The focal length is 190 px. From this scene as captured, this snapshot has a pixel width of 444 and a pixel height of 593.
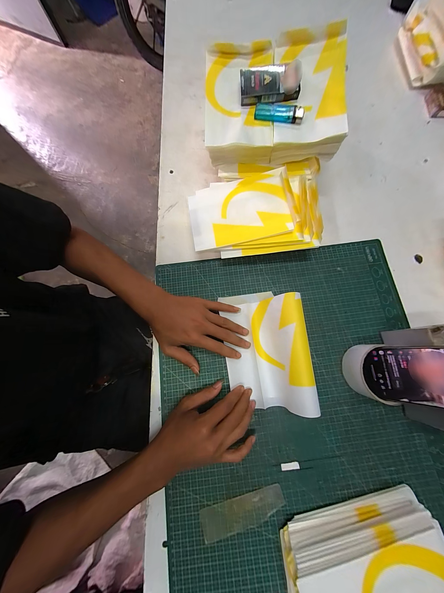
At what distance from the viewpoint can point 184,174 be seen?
433mm

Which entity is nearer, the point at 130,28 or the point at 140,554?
the point at 140,554

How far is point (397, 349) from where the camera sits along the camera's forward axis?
27.9cm

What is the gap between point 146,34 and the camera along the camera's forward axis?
5.042ft

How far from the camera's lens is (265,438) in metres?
0.30

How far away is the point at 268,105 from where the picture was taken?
13.02 inches

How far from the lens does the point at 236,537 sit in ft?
0.90

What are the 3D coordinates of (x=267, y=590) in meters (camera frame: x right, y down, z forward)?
(0.062, 0.402, 0.262)

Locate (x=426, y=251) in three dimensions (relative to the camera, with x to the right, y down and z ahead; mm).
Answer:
(411, -91, 384)

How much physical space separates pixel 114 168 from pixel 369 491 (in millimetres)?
1811

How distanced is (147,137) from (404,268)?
1667mm

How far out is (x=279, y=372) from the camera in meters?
0.31

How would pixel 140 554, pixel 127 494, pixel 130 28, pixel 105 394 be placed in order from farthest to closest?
pixel 130 28 > pixel 140 554 > pixel 105 394 > pixel 127 494

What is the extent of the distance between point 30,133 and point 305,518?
8.251 ft

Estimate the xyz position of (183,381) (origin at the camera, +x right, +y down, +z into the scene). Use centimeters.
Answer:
(-6.6, 14.4, 32.5)

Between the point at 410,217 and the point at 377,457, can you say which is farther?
the point at 410,217

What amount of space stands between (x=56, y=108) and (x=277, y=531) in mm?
2554

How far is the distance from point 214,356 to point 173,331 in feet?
0.28

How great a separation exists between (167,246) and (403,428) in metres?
0.52

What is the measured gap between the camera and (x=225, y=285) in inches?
14.37

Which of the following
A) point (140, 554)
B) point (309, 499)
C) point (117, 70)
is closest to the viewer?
point (309, 499)

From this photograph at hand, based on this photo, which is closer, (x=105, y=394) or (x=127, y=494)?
(x=127, y=494)

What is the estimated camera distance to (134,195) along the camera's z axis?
1225 mm
